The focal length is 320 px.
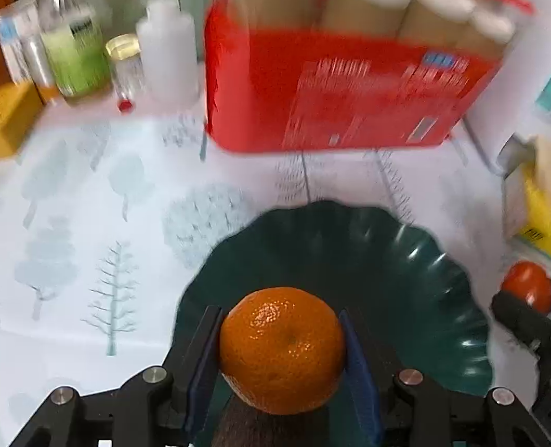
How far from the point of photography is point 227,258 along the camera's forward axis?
227 mm

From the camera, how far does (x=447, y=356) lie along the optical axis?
21.2 cm

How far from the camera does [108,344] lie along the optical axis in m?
0.203

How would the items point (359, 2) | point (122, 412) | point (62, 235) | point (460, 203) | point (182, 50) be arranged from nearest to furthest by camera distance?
point (122, 412)
point (359, 2)
point (62, 235)
point (182, 50)
point (460, 203)

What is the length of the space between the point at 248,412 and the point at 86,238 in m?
0.203

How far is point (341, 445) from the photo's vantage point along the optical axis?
0.179 m

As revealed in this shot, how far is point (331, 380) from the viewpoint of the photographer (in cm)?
9.3

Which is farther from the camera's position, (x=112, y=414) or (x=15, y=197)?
(x=15, y=197)

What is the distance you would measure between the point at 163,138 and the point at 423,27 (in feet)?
0.885

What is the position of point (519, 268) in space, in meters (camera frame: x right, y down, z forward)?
(0.126, 0.022, 0.129)

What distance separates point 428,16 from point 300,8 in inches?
4.18

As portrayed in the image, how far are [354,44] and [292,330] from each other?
0.648ft

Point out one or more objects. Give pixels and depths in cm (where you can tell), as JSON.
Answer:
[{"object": "white dispenser", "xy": [535, 54]}, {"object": "tomato", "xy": [526, 283], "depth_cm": 12.1}, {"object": "dark green scalloped plate", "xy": [410, 278], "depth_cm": 24.6}, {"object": "orange mandarin", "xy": [281, 350], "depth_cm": 9.0}, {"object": "tree-print tablecloth", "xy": [46, 246], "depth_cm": 23.7}, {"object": "brown fuzzy fruit", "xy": [259, 441], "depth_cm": 13.7}]

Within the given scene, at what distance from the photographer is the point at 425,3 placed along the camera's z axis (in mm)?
183

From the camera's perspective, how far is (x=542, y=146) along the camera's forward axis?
0.250 m

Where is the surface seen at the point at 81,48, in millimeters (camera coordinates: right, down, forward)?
(-218, -200, 272)

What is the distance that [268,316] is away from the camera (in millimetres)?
96
